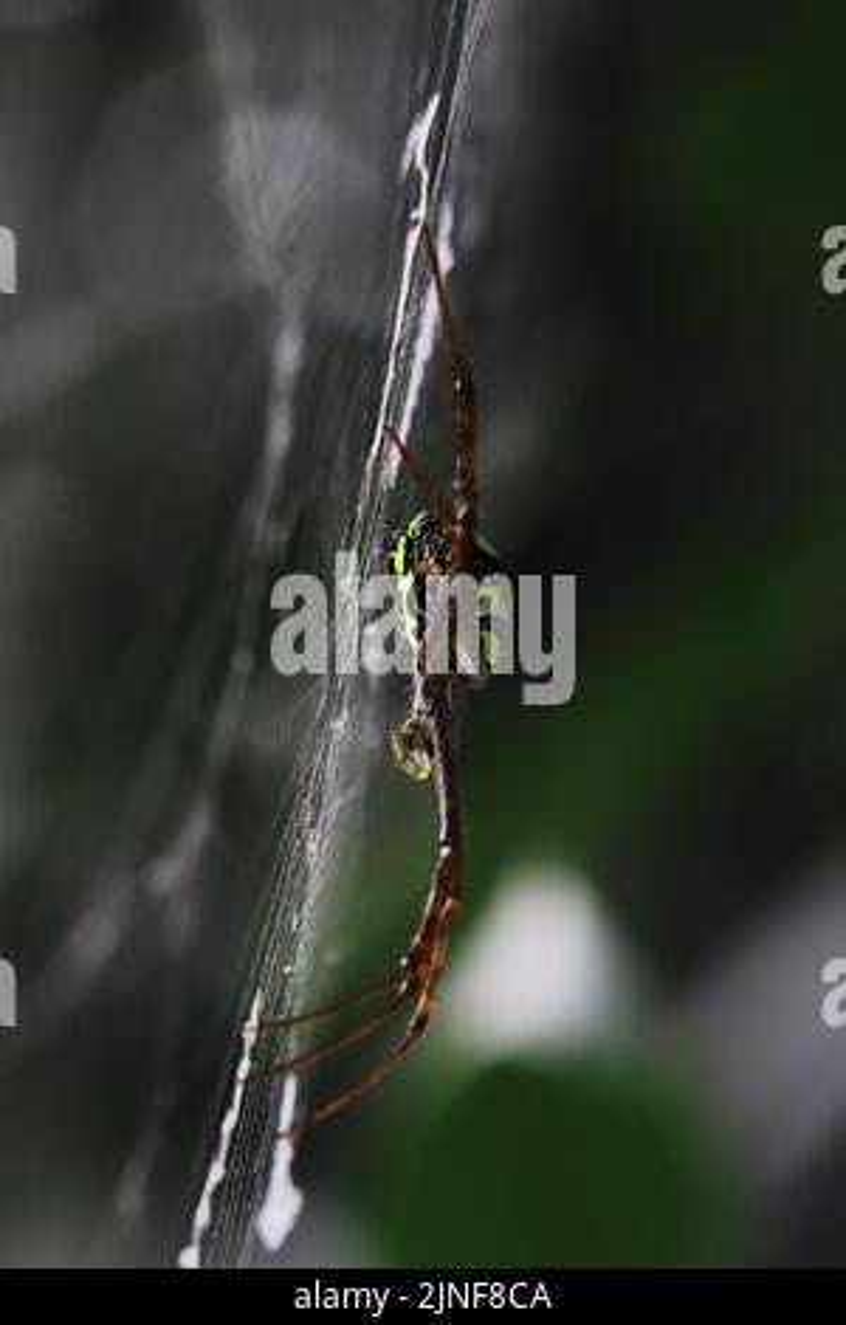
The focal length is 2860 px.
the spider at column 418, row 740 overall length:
47mm
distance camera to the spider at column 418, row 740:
158mm
